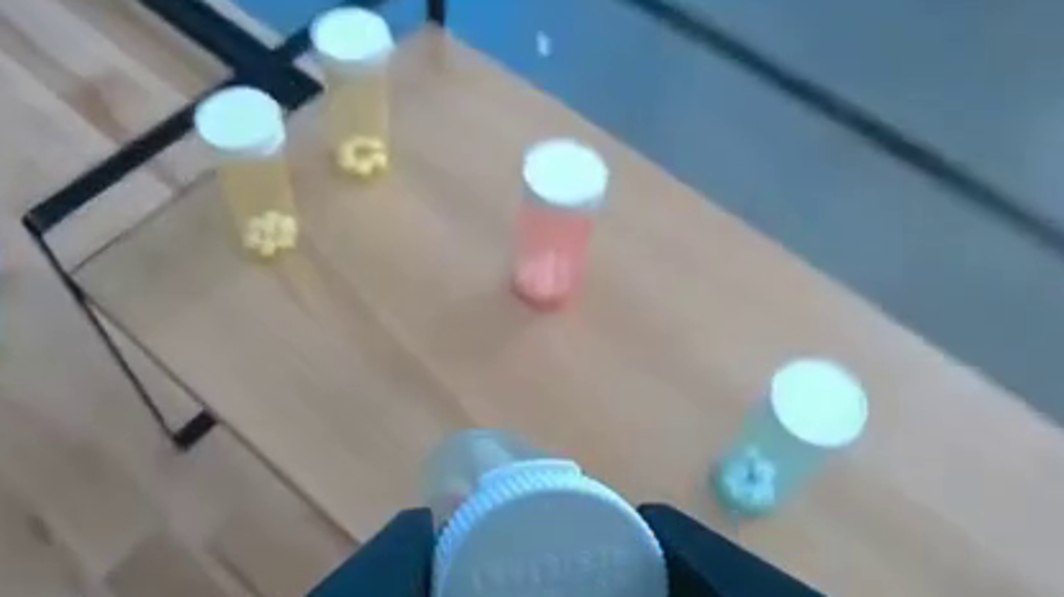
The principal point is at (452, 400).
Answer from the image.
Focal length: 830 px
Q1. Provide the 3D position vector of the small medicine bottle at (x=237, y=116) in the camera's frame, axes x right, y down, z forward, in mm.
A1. (-74, -90, 264)

